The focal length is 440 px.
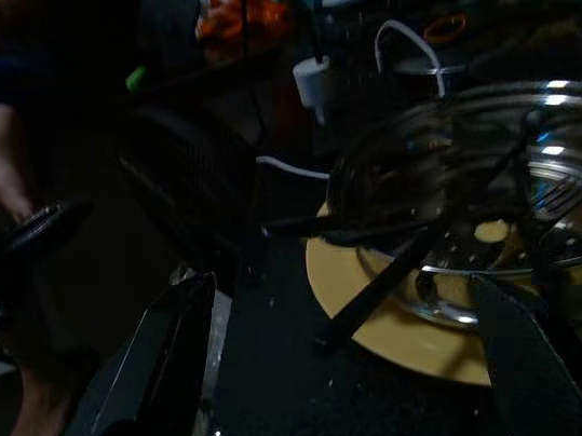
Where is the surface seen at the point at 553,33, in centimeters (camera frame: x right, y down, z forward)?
(24.6, -17.2, 40.7)

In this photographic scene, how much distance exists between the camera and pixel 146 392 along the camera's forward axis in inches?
2.66

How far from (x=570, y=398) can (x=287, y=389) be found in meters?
0.166

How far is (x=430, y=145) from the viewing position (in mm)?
283

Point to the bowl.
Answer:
[566, 255]

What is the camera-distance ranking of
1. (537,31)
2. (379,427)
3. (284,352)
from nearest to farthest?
(379,427)
(284,352)
(537,31)

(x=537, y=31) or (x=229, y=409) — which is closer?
(x=229, y=409)

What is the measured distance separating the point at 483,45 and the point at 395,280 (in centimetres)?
36.6

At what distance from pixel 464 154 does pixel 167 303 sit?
0.786ft

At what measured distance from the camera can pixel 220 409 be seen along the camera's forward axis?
8.65 inches

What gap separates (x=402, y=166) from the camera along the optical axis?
275 mm

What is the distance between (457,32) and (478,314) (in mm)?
477

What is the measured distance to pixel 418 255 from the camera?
0.590 ft

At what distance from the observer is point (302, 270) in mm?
285

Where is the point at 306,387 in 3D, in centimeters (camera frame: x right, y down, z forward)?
(0.7, 8.2, 21.2)

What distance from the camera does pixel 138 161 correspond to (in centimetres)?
70.0

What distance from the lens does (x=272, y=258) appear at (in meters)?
0.308

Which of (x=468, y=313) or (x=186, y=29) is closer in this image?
(x=468, y=313)
